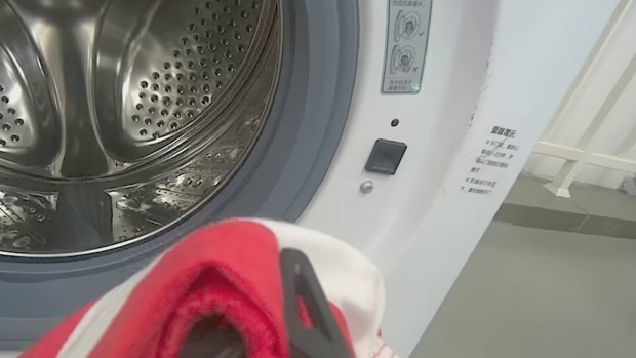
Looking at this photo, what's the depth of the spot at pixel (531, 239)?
Roughly 1.58m.
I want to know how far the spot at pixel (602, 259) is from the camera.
Roughly 1.62m.
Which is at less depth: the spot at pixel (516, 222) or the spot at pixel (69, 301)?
That's the spot at pixel (69, 301).
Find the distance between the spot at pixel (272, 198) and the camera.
0.31m, roughly.
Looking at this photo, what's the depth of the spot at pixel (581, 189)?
1.91m from the camera.
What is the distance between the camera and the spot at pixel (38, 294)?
Approximately 0.30m.
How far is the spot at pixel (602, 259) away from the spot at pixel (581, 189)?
Roughly 0.36m in a straight line.
